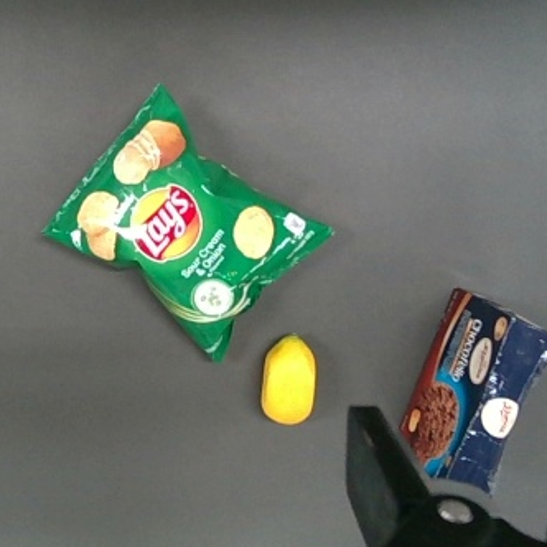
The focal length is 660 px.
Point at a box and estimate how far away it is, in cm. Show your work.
Location: (488, 355)
Edge pixels: (433, 476), (509, 310)
Apparent size = √((509 - 433)² + (476 - 310)²) = 183 px
Real size ≈ 16.2 cm
Depth = focal length · real size / apparent size = 660 · 16.2 / 183 = 58.4 cm
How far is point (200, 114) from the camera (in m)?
0.59
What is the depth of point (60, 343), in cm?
60.6
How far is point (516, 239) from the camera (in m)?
0.61
